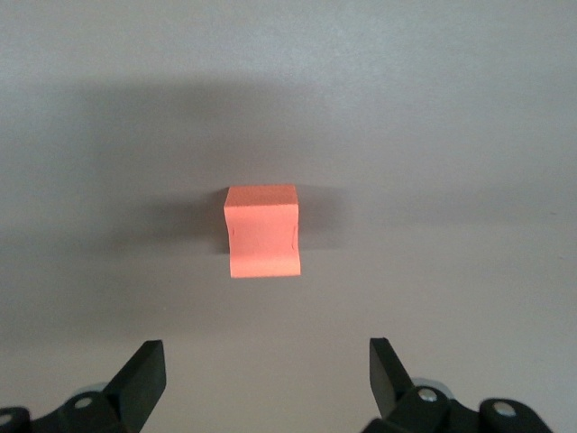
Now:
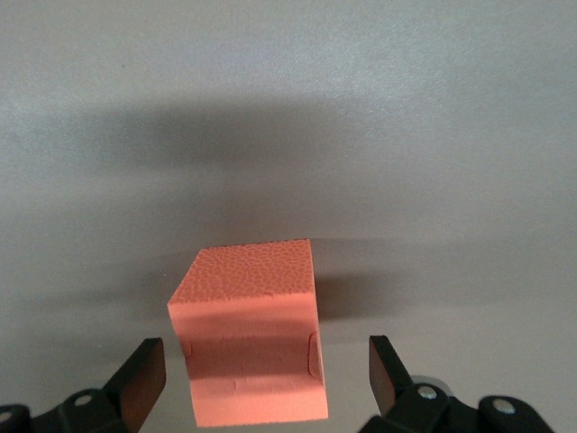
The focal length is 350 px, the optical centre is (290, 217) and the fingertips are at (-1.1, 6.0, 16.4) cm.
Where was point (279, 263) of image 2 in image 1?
[278, 193]
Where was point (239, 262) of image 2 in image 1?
[256, 193]
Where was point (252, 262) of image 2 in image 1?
[263, 193]
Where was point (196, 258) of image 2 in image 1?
[228, 191]
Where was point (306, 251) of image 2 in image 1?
[293, 189]
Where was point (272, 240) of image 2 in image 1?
[272, 183]
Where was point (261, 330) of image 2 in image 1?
[270, 222]
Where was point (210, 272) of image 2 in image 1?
[241, 196]
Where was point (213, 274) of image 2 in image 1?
[243, 197]
